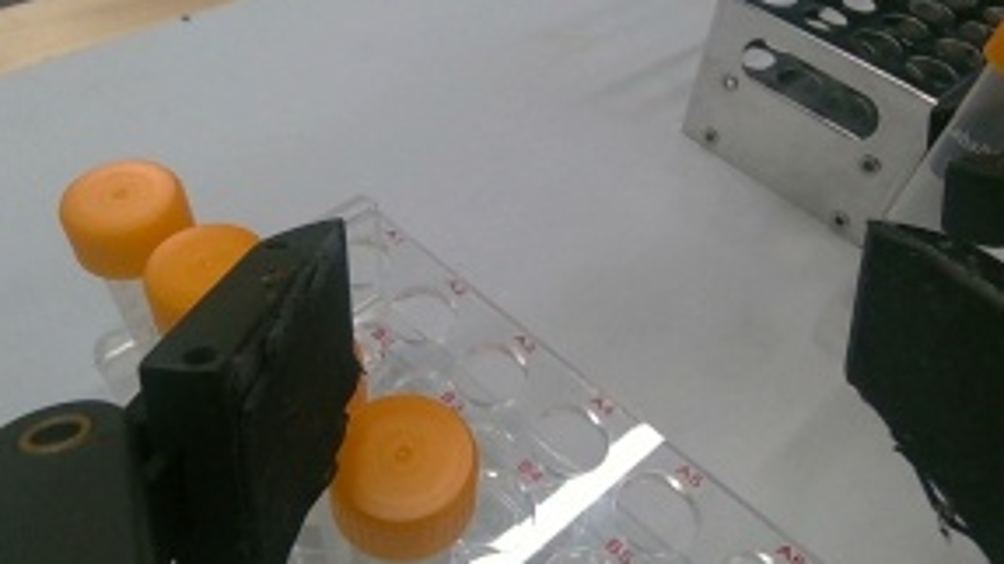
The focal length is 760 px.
direction to move the perforated metal rack at [841, 61] to reach the orange cap at [404, 492], left or right: left
The orange cap at [404, 492] is the target; the vertical direction the perforated metal rack at [841, 61] needs to travel in the image is down.
Camera depth of the orange cap at [404, 492] relative to the perforated metal rack at [841, 61]: closer.
